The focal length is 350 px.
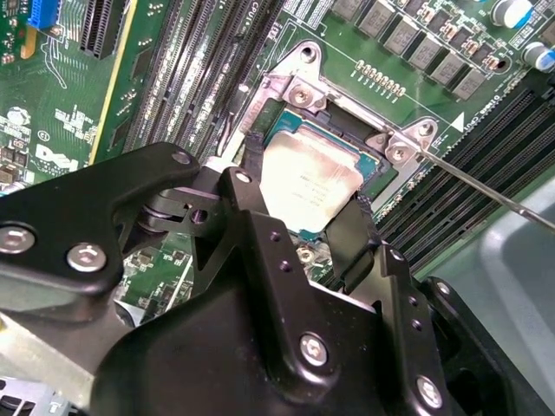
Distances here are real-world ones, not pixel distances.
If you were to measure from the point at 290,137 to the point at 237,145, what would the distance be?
0.084 feet

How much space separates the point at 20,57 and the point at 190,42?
0.060 metres

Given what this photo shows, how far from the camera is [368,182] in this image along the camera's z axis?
15.2 cm

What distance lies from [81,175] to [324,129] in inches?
3.52

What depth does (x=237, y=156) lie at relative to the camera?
0.492ft

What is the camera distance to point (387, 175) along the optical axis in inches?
5.97

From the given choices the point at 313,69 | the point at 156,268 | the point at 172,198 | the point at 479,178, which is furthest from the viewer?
the point at 156,268

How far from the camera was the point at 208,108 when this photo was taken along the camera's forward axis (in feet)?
0.449

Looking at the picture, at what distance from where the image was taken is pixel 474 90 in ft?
0.394

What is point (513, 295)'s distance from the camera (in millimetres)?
145

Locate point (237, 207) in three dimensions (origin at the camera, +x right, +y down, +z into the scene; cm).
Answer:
(-1.1, 0.0, 9.4)

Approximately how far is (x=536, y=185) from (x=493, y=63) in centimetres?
6.4

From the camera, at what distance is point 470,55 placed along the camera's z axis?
4.70 inches

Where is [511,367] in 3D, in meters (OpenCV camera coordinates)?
(0.061, 0.042, 0.088)

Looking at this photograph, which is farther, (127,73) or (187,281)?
(187,281)

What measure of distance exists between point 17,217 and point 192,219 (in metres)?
0.049

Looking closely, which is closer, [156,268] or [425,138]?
[425,138]

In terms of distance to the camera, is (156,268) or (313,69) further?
(156,268)

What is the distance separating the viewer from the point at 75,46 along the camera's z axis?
0.416 ft

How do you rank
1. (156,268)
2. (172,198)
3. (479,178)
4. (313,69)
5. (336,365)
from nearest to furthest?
(336,365)
(172,198)
(313,69)
(479,178)
(156,268)

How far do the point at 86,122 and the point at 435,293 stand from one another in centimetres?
15.0

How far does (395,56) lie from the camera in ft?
0.401

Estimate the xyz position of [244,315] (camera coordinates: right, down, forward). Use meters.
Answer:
(-0.006, 0.022, 0.069)
